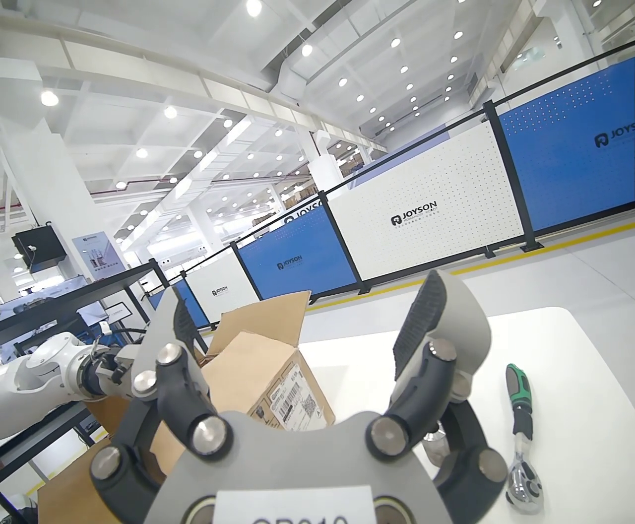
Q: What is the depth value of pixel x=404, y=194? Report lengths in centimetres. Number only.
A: 218.3
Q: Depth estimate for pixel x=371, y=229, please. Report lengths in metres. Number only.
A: 2.438
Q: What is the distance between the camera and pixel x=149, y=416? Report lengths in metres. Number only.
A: 0.069
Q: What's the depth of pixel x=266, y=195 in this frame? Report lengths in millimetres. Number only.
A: 6668
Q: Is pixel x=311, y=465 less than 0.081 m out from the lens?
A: yep
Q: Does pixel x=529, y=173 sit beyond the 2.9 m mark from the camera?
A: nope
